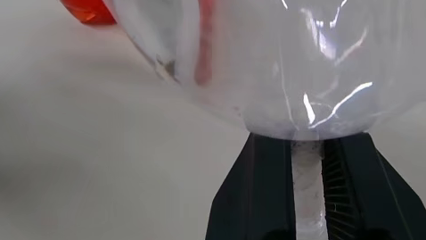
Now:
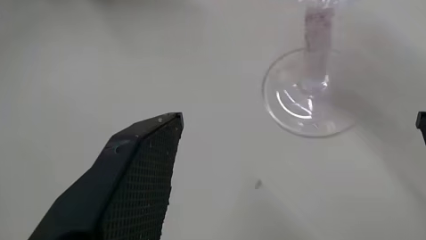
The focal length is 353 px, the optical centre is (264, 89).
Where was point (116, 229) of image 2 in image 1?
on the gripper
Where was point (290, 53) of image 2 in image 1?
hidden
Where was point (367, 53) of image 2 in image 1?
hidden
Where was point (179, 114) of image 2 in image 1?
on the gripper
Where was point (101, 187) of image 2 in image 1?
on the gripper
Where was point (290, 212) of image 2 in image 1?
out of view
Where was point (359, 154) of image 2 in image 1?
out of view
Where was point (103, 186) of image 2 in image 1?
on the gripper
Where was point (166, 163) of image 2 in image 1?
on the gripper
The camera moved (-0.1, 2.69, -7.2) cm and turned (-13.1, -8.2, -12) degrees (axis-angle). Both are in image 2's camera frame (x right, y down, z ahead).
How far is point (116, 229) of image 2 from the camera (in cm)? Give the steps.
Same point in image 1: it moves with the camera, so can't triangulate
Depth by eye ≈ 6.1 cm
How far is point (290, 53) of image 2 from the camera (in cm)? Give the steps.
Same point in image 1: hidden, so can't triangulate
Depth by eye ≈ 23.9 cm
